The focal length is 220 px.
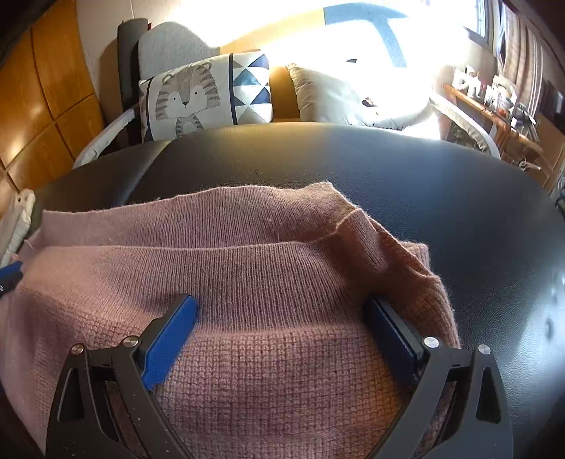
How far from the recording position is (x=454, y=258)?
0.481 feet

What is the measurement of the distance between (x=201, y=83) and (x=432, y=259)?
80.2 centimetres

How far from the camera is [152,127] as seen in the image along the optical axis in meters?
0.617

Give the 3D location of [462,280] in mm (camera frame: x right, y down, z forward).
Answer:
(157, 38, 134)

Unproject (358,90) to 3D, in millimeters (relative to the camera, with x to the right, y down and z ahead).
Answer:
(244, -447, 524)

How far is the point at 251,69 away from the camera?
0.553m

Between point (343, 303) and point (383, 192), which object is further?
point (383, 192)

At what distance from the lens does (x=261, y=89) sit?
1.957 ft

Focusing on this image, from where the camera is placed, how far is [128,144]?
0.699 m

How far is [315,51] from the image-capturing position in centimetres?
58.8

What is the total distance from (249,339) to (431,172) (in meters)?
0.274

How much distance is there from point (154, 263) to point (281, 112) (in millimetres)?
766

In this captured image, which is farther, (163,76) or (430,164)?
(163,76)

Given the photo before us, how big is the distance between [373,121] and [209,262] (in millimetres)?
651

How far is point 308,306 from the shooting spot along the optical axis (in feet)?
0.374

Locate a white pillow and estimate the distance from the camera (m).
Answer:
(338, 95), 0.531 m

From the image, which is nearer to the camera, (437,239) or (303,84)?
(437,239)

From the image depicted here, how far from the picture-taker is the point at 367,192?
0.649 ft
